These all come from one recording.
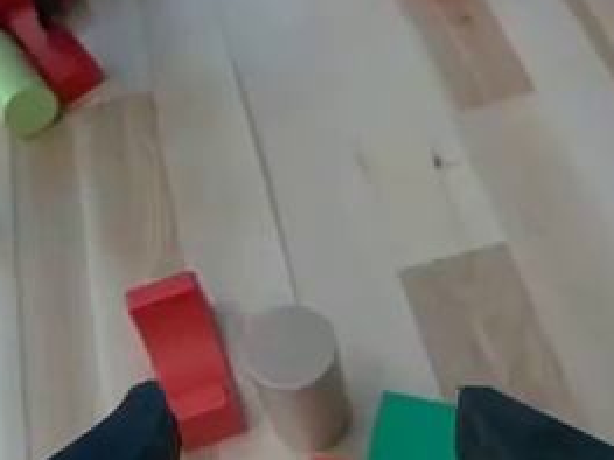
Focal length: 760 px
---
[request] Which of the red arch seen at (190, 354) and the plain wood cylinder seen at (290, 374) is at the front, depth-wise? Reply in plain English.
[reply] The plain wood cylinder is nearer.
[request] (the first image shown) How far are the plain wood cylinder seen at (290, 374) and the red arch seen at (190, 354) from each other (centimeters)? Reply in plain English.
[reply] I'd say 7.4 centimeters.
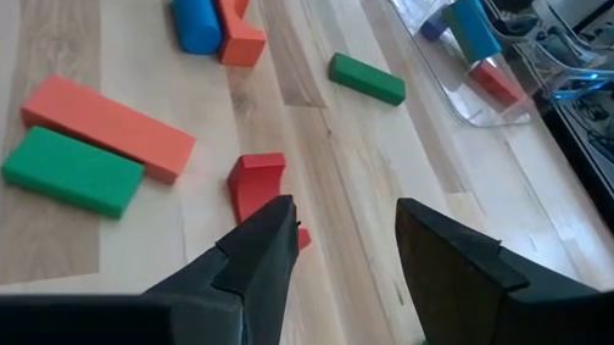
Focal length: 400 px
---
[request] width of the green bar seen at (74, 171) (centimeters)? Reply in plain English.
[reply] Around 3.2 centimeters, I'd say.
